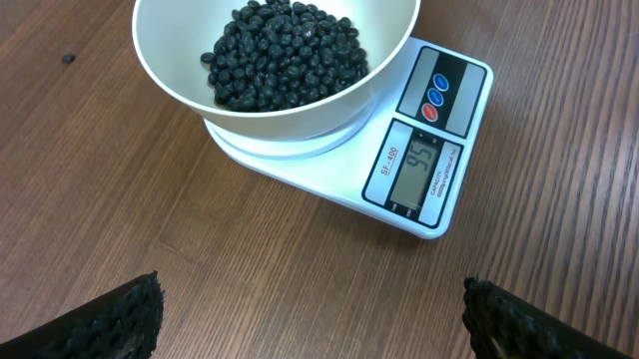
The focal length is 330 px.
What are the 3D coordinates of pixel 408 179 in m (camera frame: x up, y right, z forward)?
(0.000, 0.062, 0.228)

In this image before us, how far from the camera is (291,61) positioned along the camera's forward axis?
221 mm

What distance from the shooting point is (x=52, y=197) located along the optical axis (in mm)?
270

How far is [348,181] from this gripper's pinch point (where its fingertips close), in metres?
0.14

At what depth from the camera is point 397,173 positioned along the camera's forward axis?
22.9 cm

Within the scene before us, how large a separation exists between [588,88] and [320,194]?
0.780ft

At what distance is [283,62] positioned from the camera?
0.725 feet

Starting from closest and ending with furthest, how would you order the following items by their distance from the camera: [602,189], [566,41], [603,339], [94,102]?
[603,339] < [602,189] < [566,41] < [94,102]

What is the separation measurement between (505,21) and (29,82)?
45.9cm

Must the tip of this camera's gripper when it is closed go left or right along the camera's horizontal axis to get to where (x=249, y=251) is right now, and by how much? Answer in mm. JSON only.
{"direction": "left", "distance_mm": 52}

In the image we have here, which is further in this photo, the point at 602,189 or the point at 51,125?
the point at 51,125

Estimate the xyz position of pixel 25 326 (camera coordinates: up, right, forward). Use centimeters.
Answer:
(-10.7, -21.6, 23.5)

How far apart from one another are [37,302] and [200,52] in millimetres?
224

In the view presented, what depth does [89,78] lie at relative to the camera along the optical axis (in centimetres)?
31.2

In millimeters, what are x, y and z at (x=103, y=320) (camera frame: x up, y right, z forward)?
(-31, -48, 70)

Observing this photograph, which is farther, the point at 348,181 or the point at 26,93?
the point at 26,93

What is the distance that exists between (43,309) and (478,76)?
376 mm

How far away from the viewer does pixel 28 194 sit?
0.896ft

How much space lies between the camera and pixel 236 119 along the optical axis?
16.0 centimetres

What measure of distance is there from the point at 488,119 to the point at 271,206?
18.8cm

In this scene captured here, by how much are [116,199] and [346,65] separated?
0.698 feet

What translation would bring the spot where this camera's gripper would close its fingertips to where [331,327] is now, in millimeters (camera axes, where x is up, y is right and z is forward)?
(-65, 9, 122)

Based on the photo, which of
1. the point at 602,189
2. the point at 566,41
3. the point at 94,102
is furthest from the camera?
the point at 94,102

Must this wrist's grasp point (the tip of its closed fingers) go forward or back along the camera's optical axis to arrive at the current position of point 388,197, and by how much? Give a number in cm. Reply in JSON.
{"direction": "forward", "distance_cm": 12.8}

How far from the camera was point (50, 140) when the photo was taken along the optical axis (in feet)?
0.95

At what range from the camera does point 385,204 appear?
0.22 metres

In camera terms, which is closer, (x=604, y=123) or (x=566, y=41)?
(x=604, y=123)
